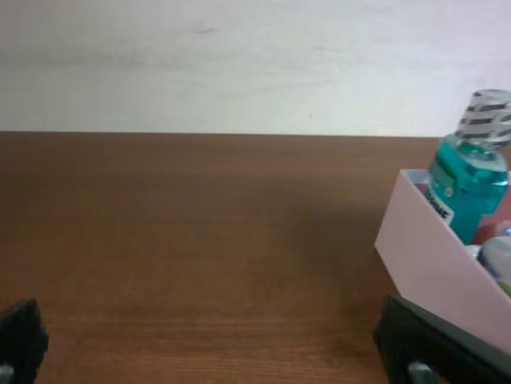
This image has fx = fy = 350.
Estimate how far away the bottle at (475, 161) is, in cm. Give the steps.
Actual size ≈ 10.0 cm
Edge pixels: (449, 224), (505, 90)
Apparent size = √((505 - 449)² + (224 - 90)²) = 145 px
Distance = focal length × actual size / apparent size = 350 × 10.0 / 145 = 24.1 cm
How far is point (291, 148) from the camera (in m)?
0.571
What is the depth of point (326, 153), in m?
0.560
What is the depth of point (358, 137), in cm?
61.3
